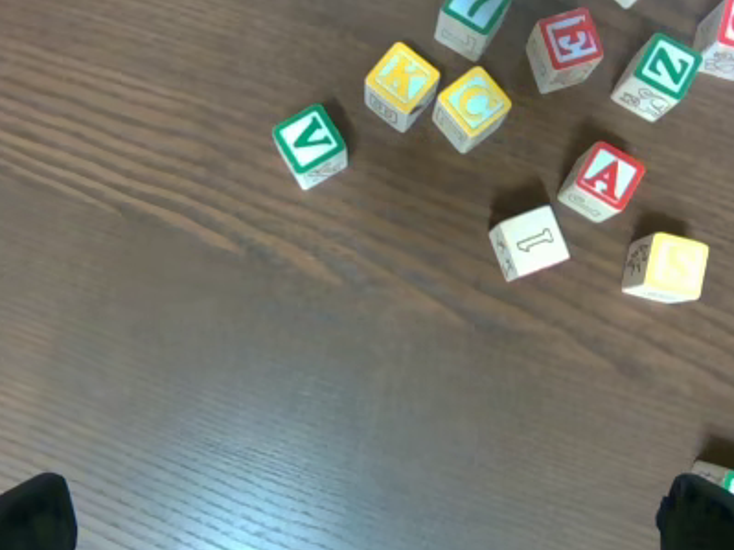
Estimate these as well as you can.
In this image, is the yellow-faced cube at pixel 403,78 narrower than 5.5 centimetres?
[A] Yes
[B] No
[A] Yes
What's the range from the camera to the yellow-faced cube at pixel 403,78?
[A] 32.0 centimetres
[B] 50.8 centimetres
[A] 32.0 centimetres
